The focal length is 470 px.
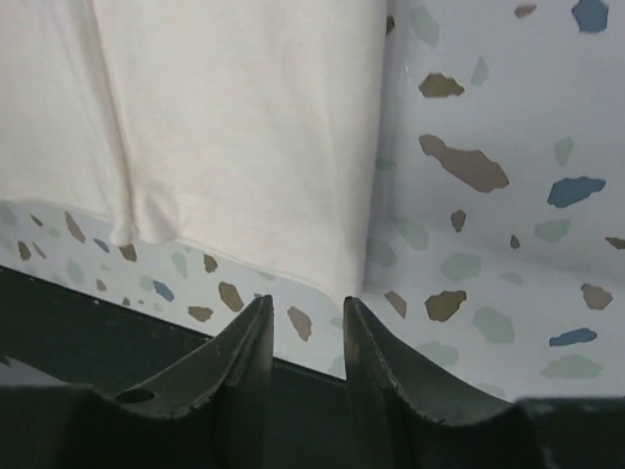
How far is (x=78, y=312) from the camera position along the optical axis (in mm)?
329

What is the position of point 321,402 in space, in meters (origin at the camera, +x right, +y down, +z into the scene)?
(0.005, 0.090, 0.252)

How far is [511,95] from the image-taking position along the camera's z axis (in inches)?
5.43

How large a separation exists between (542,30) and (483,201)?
5.4 centimetres

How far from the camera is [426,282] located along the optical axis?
185 mm

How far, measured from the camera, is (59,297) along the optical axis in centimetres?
33.1

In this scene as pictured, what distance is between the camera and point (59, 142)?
243 mm

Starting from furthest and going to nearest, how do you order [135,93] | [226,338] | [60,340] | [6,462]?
1. [60,340]
2. [135,93]
3. [226,338]
4. [6,462]

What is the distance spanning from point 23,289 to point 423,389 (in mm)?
364

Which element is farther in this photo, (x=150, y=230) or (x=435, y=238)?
(x=150, y=230)

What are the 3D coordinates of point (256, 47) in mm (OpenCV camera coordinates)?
(-20, -65, 167)

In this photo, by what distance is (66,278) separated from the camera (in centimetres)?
31.6

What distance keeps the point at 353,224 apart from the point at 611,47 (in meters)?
0.096

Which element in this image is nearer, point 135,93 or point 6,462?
point 6,462

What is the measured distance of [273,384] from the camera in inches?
10.40

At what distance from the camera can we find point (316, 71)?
161 mm

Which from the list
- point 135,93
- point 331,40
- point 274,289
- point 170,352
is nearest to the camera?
point 331,40

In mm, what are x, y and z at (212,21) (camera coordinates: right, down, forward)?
(-36, -76, 169)

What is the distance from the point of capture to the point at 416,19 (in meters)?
0.139

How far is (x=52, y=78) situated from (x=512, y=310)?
226mm

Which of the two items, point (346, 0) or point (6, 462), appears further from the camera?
point (346, 0)

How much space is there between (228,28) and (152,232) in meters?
0.113

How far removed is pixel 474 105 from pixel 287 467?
0.253 metres
